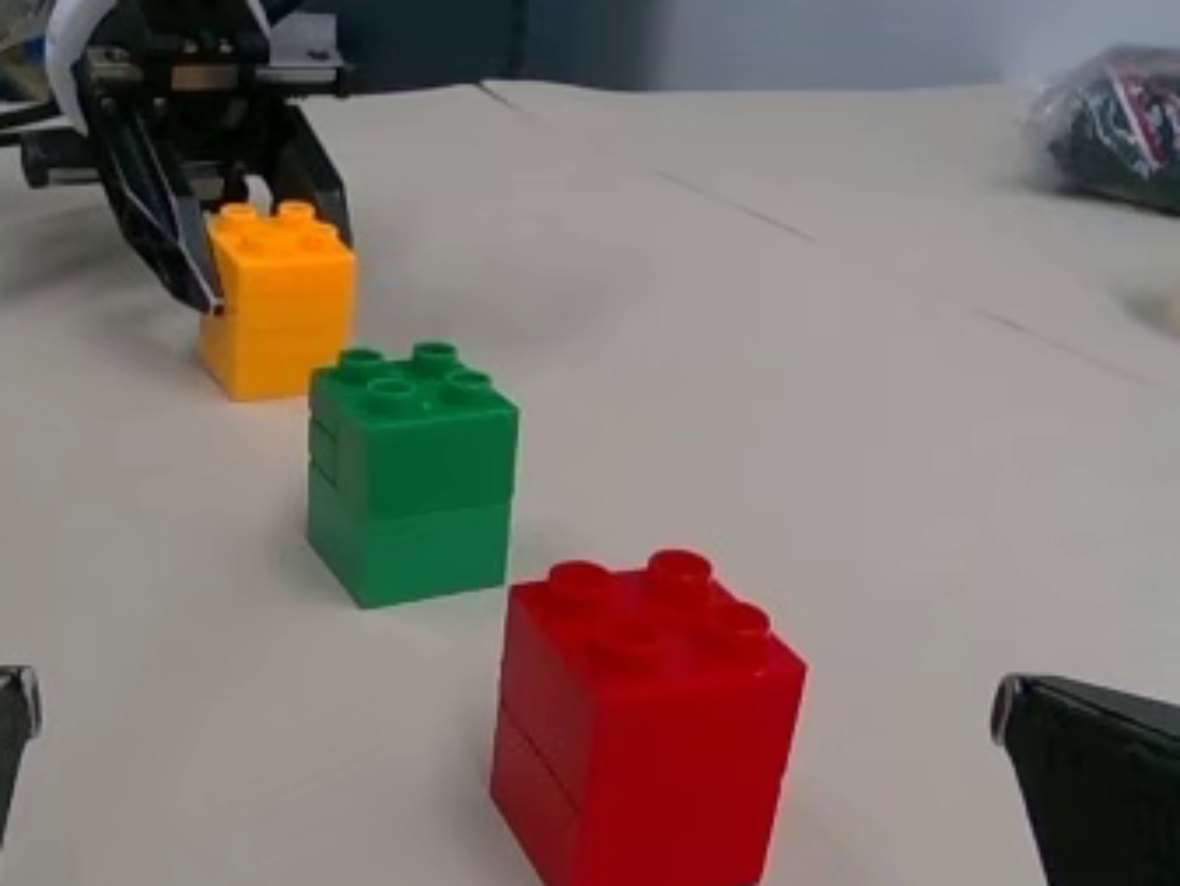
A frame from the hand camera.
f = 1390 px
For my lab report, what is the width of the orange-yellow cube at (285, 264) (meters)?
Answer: 0.032 m
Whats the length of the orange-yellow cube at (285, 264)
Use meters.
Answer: 0.047 m
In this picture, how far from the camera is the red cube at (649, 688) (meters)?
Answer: 0.177 m
